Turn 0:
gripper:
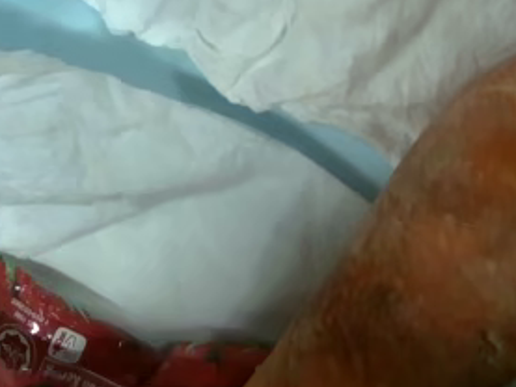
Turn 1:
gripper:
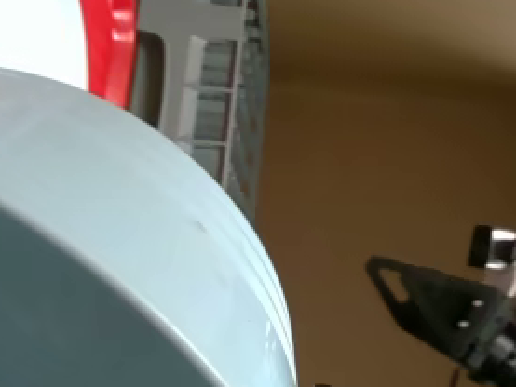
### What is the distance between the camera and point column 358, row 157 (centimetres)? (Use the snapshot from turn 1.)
approximately 113.6 centimeters

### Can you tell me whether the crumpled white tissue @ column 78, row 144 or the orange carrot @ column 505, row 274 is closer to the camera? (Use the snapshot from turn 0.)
the orange carrot

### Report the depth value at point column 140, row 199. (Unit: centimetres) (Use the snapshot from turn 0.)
approximately 11.0 centimeters

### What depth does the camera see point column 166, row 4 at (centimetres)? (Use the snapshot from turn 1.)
approximately 58.7 centimeters

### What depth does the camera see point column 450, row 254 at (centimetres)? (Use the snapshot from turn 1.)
approximately 109.8 centimeters

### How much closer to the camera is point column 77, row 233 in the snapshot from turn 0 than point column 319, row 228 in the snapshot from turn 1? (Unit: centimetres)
101.3 centimeters

